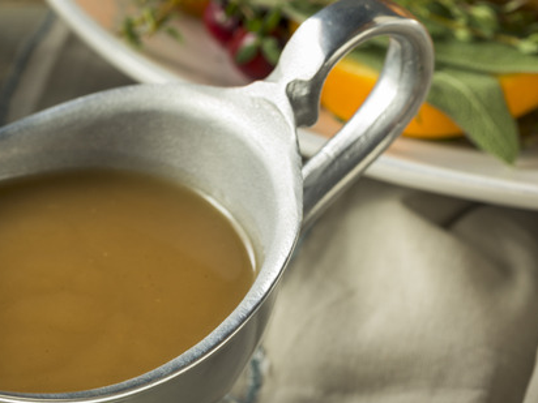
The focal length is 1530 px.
Roughly how much farther back than point column 174, row 94 is the sage leaf located at column 477, row 110? Answer in a sentence. It's 5.7 centimeters farther away.
How much further away from here is point column 492, row 38 than the brown gravy located at column 41, row 284? Answer in a sentence. Point column 492, row 38 sits 10.1 centimeters further back.
what is distance of point column 119, row 170 to the camera
Tell me briefly. 38.9 centimeters or so.
the depth at point column 499, row 257? Tell me briefly. 43.0 centimeters from the camera.
how far away is point column 499, row 257 from the sage leaf located at column 477, row 110
Tell me briefly. 4.2 centimeters or so.
Next, the distance between the brown gravy located at column 41, row 284 and point column 119, row 170. Answer in a sentence. The distance is about 4.8 centimeters.
